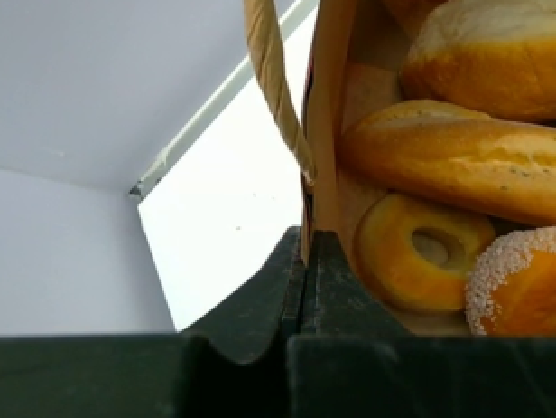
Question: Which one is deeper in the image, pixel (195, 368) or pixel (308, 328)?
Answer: pixel (308, 328)

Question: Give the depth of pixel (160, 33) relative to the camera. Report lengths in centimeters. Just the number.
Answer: 54.1

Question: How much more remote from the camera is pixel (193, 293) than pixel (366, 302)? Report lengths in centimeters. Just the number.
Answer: 48.2

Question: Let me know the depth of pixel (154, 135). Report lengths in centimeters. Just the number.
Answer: 65.7

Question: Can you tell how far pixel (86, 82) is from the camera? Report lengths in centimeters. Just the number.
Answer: 55.7

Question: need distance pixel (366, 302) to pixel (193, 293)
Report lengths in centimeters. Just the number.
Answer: 49.8

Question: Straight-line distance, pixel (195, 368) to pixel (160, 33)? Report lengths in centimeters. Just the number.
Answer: 54.7

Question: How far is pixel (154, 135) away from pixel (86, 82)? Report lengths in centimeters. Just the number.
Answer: 11.7

